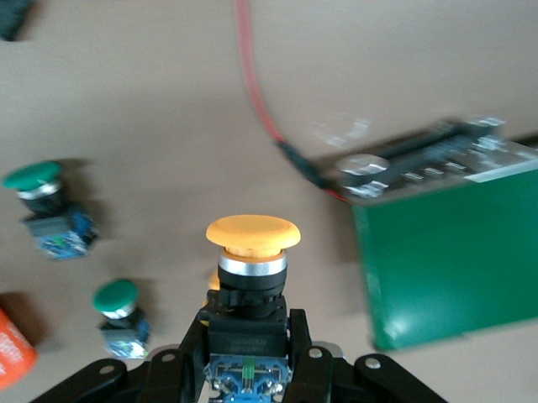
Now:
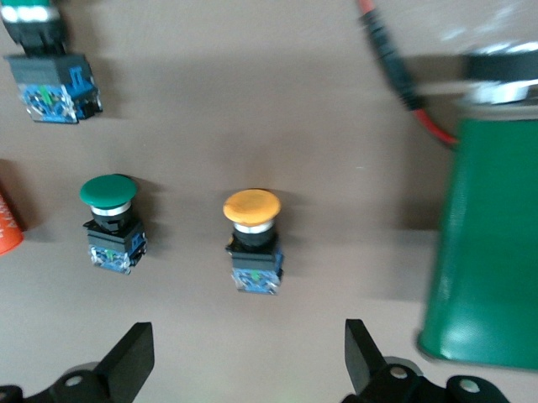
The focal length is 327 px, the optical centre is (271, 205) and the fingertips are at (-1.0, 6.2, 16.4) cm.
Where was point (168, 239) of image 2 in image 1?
[167, 318]
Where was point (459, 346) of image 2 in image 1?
[400, 335]
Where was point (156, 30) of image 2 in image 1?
[133, 175]
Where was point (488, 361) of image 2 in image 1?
[423, 339]
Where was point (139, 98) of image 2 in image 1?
[126, 220]
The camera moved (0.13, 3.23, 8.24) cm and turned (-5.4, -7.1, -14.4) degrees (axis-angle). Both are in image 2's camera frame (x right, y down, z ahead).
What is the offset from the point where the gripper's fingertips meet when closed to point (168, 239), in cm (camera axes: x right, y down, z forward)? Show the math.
In image 1: (167, 318)
Lens distortion: small
Corrected for the turn = (167, 318) rotated by (5.4, 7.1, 14.4) degrees = (192, 259)
Parallax in x = 192 − 168 = 24 px
Pixels from centre = 192 − 271 = -79 px
Depth = (focal length × move right − pixels from centre × move ahead) ÷ parallax = (327 × 0.13 − (-79) × 8.24) ÷ 24 = (42.51 − (-650.96)) ÷ 24 = 693.47 ÷ 24 = 28.9 cm
Right of the camera = (x − centre x) × depth ÷ focal length = (168 − 271) × 28.9 ÷ 327 = -9.1 cm
Down from the camera = (y − centre y) × depth ÷ focal length = (239 − 205) × 28.9 ÷ 327 = 3.0 cm
Offset = (right, down, depth) − fingertips = (-9.1, 3.0, 28.9) − (-1.0, 6.2, 16.4) = (-8.1, -3.2, 12.5) cm
If I closed now, would that point be between the fingertips? no
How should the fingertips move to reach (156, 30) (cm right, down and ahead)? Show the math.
In image 1: (133, 175)
Lens distortion: small
Corrected for the turn = (133, 175) rotated by (5.4, 7.1, 14.4) degrees = (191, 118)
Parallax in y = 118 − 30 = 88 px
Pixels from centre = 118 − 205 = -87 px
Depth = (focal length × move down − pixels from centre × move ahead) ÷ parallax = (327 × 3.23 − (-87) × 8.24) ÷ 88 = (1056.21 − (-716.88)) ÷ 88 = 1773.09 ÷ 88 = 20.1 cm
Right of the camera = (x − centre x) × depth ÷ focal length = (156 − 271) × 20.1 ÷ 327 = -7.1 cm
Down from the camera = (y − centre y) × depth ÷ focal length = (30 − 205) × 20.1 ÷ 327 = -10.8 cm
Offset = (right, down, depth) − fingertips = (-7.1, -10.8, 20.1) − (-1.0, 6.2, 16.4) = (-6.1, -17.0, 3.7) cm
If I closed now, would that point be between the fingertips? no
